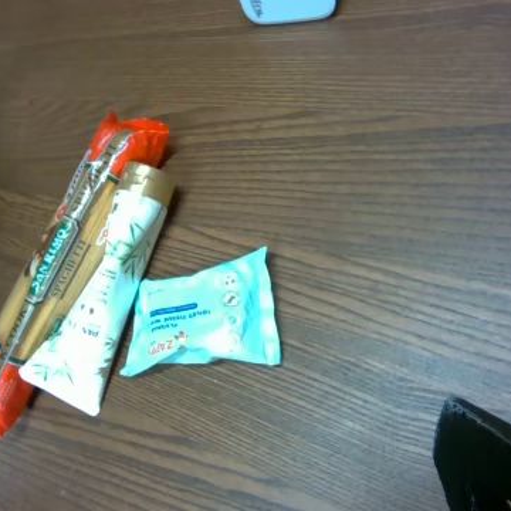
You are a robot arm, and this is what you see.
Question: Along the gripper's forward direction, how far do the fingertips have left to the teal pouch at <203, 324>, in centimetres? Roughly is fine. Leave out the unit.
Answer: 21

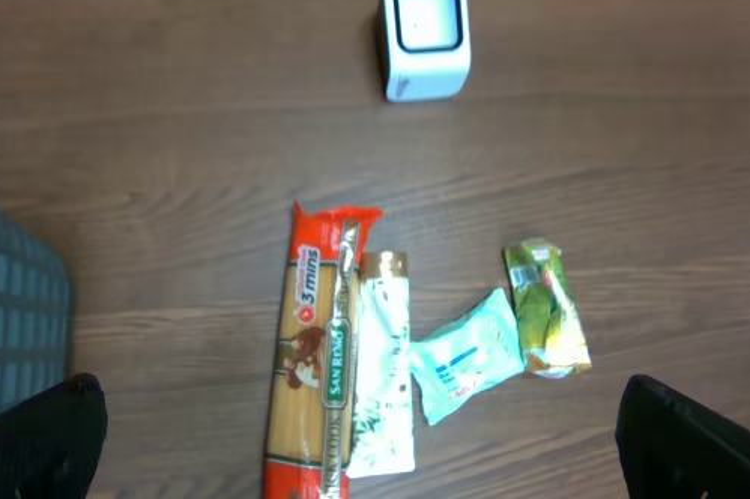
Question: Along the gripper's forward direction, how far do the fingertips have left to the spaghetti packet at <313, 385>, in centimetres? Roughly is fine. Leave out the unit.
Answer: 27

